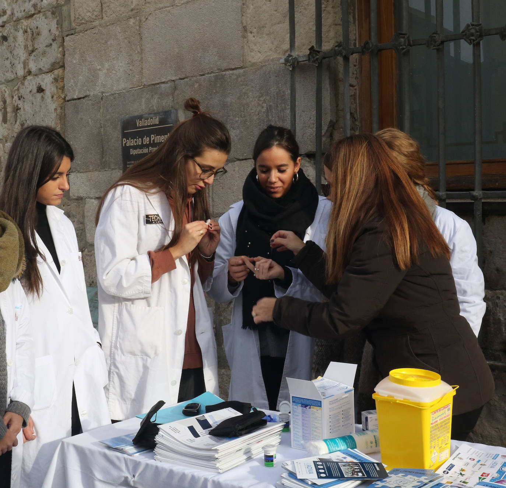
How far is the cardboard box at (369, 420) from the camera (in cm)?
172.8
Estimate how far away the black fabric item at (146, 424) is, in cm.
170.9
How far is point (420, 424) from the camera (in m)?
1.52
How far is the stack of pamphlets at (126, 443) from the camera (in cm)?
172.6
